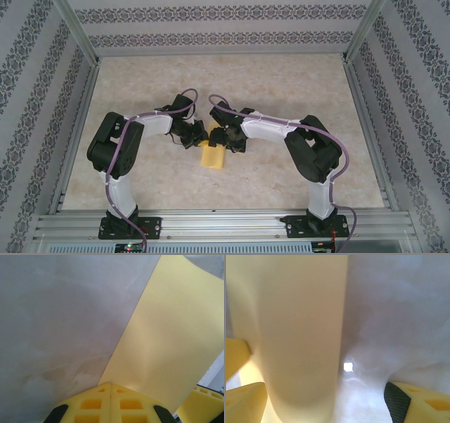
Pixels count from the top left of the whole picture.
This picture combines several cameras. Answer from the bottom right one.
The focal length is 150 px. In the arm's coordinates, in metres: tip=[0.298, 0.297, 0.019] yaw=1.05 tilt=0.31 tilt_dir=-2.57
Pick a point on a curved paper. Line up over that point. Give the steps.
Curved paper: at (292, 323)
Where the gripper would land: (331, 380)
Error right in the picture ≈ -0.025 m
Error up in the picture ≈ 0.038 m
Picture right, in the arm's axes = (cos(yaw), sin(yaw)) = (cos(1.05), sin(1.05)) = (0.498, 0.867)
Picture up, in the arm's axes = (-sin(yaw), cos(yaw)) = (-0.867, 0.498)
Move = error right * picture right + error up * picture up = -0.025 * (0.498, 0.867) + 0.038 * (-0.867, 0.498) = (-0.045, -0.003) m
Target = tip + move = (0.298, 0.297) + (-0.045, -0.003) = (0.253, 0.294) m
Length of the move = sqrt((-0.045)^2 + (-0.003)^2) = 0.045 m
Already lined up (within 0.02 m)? 0.045 >= 0.02, so no
